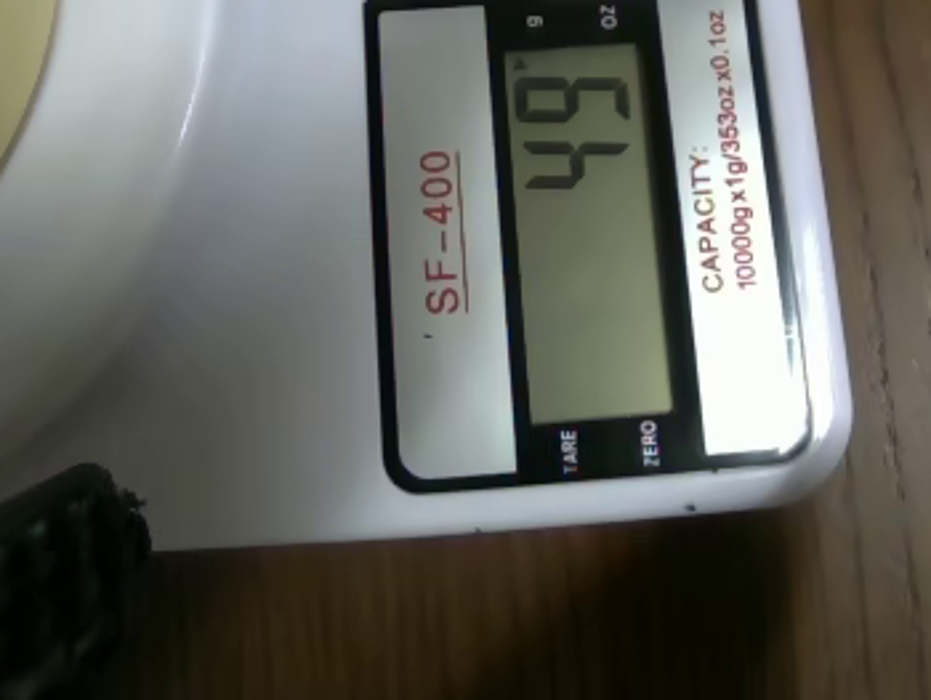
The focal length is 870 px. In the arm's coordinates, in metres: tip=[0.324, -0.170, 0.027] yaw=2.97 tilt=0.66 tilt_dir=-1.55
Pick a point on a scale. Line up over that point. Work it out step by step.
Scale: at (381, 275)
Going straight down, the gripper lands at: (559, 508)
Error right in the image: about -0.024 m
Error up in the image: about 0.030 m
Image right, in the arm's axes = (cos(yaw), sin(yaw)) = (cos(2.97), sin(2.97)) = (-0.985, 0.171)
Image up, in the arm's axes = (-sin(yaw), cos(yaw)) = (-0.171, -0.985)
Move = error right * image right + error up * image up = -0.024 * (-0.985, 0.171) + 0.030 * (-0.171, -0.985) = (0.019, -0.034) m
New position = tip + move = (0.324, -0.170) + (0.019, -0.034) = (0.343, -0.204) m
Length of the move = sqrt(0.019^2 + (-0.034)^2) = 0.039 m
Lined up before the move (within 0.02 m)? 0.039 >= 0.02, so no
